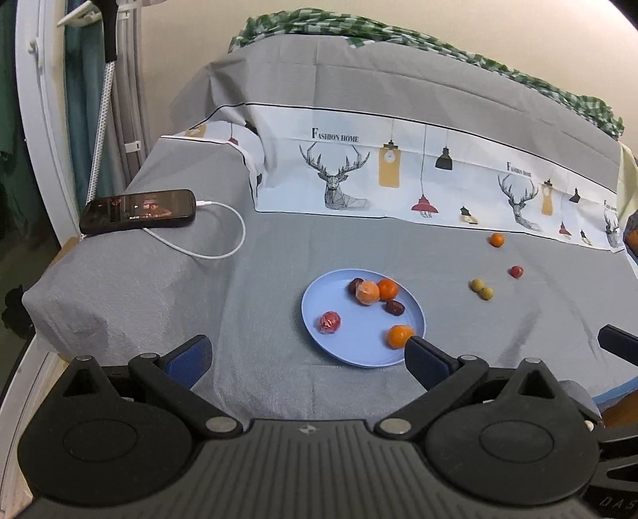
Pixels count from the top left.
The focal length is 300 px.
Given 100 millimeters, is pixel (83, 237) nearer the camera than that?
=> No.
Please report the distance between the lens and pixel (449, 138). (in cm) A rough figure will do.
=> Roughly 72 centimeters.
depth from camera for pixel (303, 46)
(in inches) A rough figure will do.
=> Depth: 25 inches.
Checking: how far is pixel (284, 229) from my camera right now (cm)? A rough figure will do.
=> Its depth is about 64 centimeters.
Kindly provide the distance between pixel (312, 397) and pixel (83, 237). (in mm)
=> It's about 372 millimeters.
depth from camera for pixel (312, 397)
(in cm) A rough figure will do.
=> It's roughly 36 centimeters from the lens.
